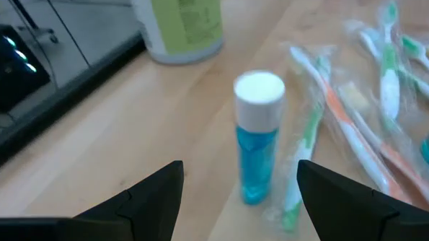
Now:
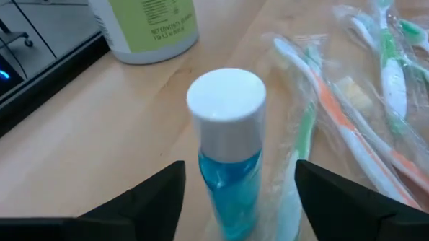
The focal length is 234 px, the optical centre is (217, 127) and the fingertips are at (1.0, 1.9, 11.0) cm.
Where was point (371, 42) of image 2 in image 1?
[375, 54]
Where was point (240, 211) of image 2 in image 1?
[260, 176]
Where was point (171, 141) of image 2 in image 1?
[200, 129]
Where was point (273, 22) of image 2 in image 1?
[291, 31]
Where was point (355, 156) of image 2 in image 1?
[351, 145]
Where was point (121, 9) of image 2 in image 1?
[163, 18]
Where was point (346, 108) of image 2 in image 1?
[347, 108]
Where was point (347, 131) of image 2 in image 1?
[346, 126]
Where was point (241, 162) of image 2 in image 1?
[265, 134]
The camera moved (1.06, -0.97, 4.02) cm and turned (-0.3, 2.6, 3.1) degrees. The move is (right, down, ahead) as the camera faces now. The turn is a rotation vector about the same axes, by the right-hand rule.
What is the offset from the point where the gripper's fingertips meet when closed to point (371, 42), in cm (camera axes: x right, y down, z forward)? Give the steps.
Same point in image 1: (375, 54)
Lens distortion: small
Corrected for the turn = (375, 54) rotated by (0.3, -2.6, -3.1) degrees = (356, 47)
Disparity in x = 356 - 371 = -15 px
Pixels from centre = 356 - 217 = 139 px
Depth = (focal length × move right - pixels from centre × move ahead) / disparity = (234 × 1.06 - 139 × 4.02) / (-15) = (248.04 - 558.78) / (-15) = -310.74 / (-15) = 20.7 cm
Right of the camera ≈ 13.8 cm
Down from the camera ≈ -7.6 cm
Offset = (right, down, depth) - fingertips = (13.8, -7.6, 20.7) - (1.0, 1.9, 11.0) = (12.8, -9.5, 9.7) cm
Between the fingers? no
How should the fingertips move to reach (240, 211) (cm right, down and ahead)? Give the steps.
Same point in image 1: (260, 176)
Lens distortion: small
Corrected for the turn = (260, 176) rotated by (0.3, -2.6, -3.1) degrees = (252, 172)
Disparity in y = 172 - 211 = -39 px
Pixels from centre = 172 - 127 = 45 px
Depth = (focal length × move down - pixels from centre × move ahead) / disparity = (234 × (-0.97) - 45 × 4.02) / (-39) = (-226.98 - 180.9) / (-39) = -407.88 / (-39) = 10.5 cm
Right of the camera = (x - centre x) × depth / focal length = (240 - 217) × 10.5 / 234 = 1.0 cm
Down from the camera = (y - centre y) × depth / focal length = (211 - 127) × 10.5 / 234 = 3.8 cm
Offset = (right, down, depth) - fingertips = (1.0, 3.8, 10.5) - (1.0, 1.9, 11.0) = (0.0, 1.9, -0.5) cm
Between the fingers? maybe
